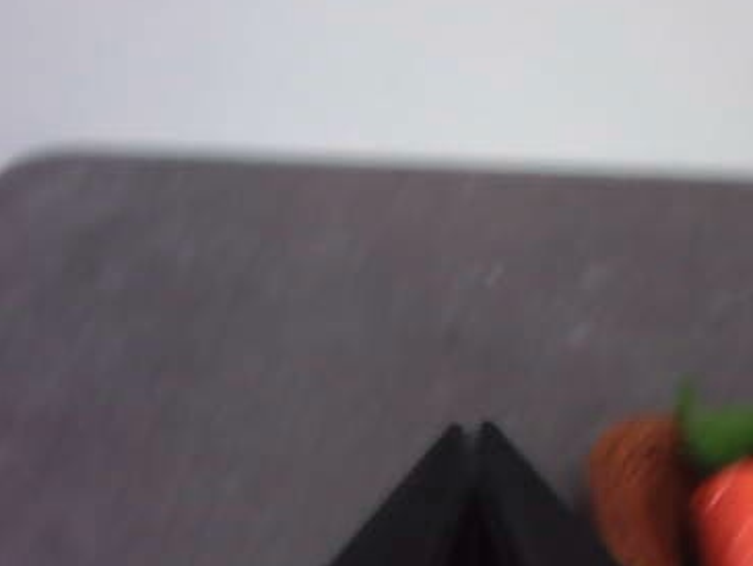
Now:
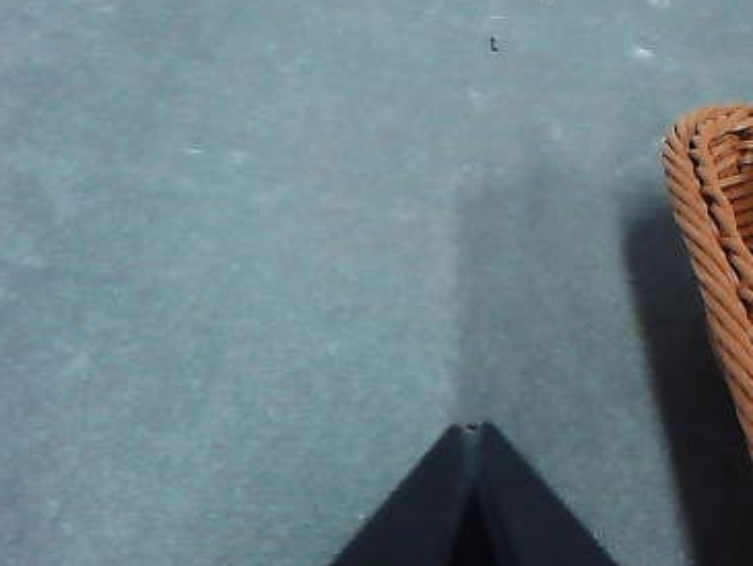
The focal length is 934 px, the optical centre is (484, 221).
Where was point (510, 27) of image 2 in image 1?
[464, 320]
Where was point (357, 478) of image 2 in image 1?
out of view
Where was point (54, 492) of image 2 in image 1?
out of view
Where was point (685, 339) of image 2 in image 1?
out of view
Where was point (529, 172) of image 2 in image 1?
hidden
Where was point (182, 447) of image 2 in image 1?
out of view
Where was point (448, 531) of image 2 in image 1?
on the gripper
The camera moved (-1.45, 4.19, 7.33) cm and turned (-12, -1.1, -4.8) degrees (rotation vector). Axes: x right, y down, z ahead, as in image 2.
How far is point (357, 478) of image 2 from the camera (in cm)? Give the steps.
Match in image 1: out of view, so can't triangulate
Estimated depth ≈ 25.6 cm
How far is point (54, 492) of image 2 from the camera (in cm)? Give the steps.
Match in image 1: out of view, so can't triangulate
Estimated depth ≈ 24.1 cm
